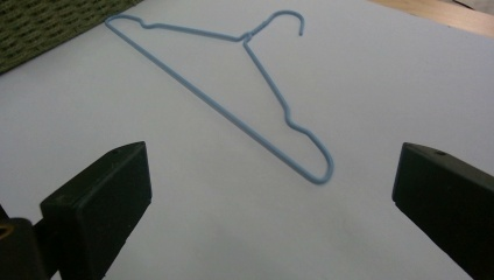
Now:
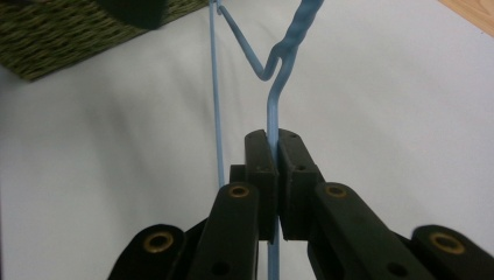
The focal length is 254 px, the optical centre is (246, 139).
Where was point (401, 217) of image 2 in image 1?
[309, 76]
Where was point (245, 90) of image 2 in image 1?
[186, 43]
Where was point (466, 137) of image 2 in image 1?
[329, 32]
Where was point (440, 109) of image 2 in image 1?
[311, 23]
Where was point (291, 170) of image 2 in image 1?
on the gripper
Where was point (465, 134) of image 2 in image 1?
[328, 31]
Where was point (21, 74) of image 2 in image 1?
out of view
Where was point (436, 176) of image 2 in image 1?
[320, 53]
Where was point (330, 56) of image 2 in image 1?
[237, 14]
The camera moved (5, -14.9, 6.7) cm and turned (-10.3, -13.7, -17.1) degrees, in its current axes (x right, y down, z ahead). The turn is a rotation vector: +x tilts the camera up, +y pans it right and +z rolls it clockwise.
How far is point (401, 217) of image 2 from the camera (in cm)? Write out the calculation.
Match in image 1: (309, 76)
Lens distortion: small
Corrected for the turn = (309, 76) rotated by (10.3, 13.7, 17.1) degrees = (411, 51)
Parallax in y = 51 - 217 = -166 px
Pixels from centre = 51 - 139 = -88 px
Depth = (focal length * move down - pixels from centre * move ahead) / parallax = (254 * (-14.9) - (-88) * 6.7) / (-166) = (-3784.6 - (-589.6)) / (-166) = -3195 / (-166) = 19.2 cm
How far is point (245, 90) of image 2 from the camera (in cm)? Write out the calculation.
Match in image 1: (186, 43)
Lens distortion: small
Corrected for the turn = (186, 43) rotated by (10.3, 13.7, 17.1) degrees = (285, -17)
Parallax in y = -17 - 90 = -107 px
Pixels from centre = -17 - 139 = -156 px
Depth = (focal length * move down - pixels from centre * move ahead) / parallax = (254 * (-14.9) - (-156) * 6.7) / (-107) = (-3784.6 - (-1045.2)) / (-107) = -2739.4 / (-107) = 25.6 cm
